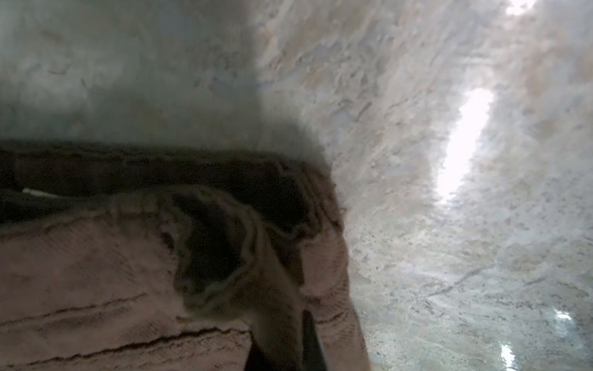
the surface at x=486, y=16 depth from viewpoint (centimetres) = 6.0
viewer distance to the bunched cloth at x=279, y=321 (centimetres) = 7.9
the surface at x=196, y=114 distance from lens (centimetres) = 8.6
the surface at x=349, y=139 z-depth (centimetres) = 8.5
depth order the surface at x=505, y=15 vs the surface at x=240, y=174 - farther = surface at x=240, y=174
depth of the surface at x=496, y=318 (centimetres) = 13.8
